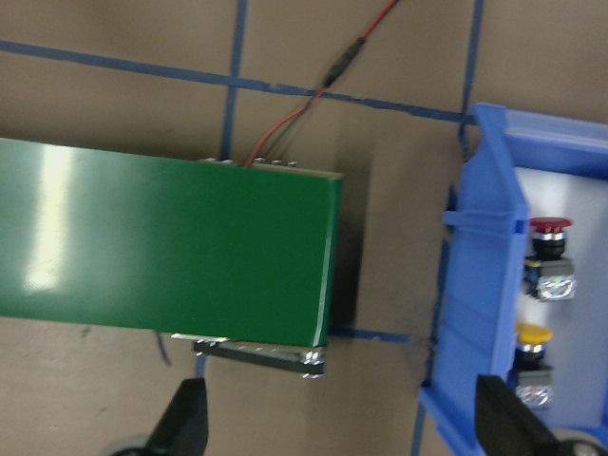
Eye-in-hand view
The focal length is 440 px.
Input: What is the distance between the camera and point <326, 388>?
Output: 0.467m
Input: Quick sanity check: point <153, 61> more than 0.93m out from the camera?
Output: no
Input: Camera-to-point <215, 361> range?
Output: 0.457m
Input: How long would a straight line from point <153, 61> to point <68, 442> be?
Output: 0.395m
Input: Straight-line distance, point <111, 45> to point <129, 364>?
Output: 0.317m
Input: How far off is point <351, 84> from whoever took this picture?
Output: 0.444m
